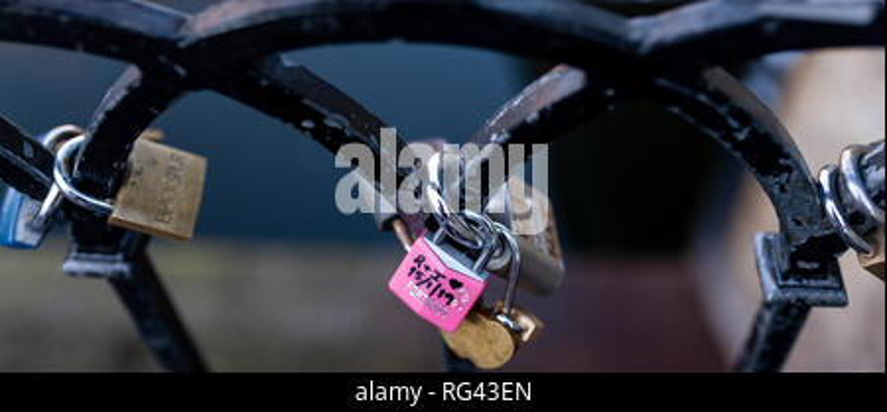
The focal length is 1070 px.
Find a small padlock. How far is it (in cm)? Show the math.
Pixel: (144, 190)
Edges: (54, 174), (200, 198)
Size in the image = √((200 - 54)² + (198 - 174)²) = 148 px
True size ≈ 6.5 cm
Distance = focal length × true size / size in the image = 1070 × 6.5 / 148 = 47.0 cm
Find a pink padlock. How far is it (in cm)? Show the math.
Pixel: (440, 280)
Edges: (403, 261), (476, 300)
Size in the image = √((476 - 403)² + (300 - 261)²) = 83 px
True size ≈ 3.5 cm
Distance = focal length × true size / size in the image = 1070 × 3.5 / 83 = 45.1 cm
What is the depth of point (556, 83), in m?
0.39
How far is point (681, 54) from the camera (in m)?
0.36
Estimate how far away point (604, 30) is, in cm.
35.6
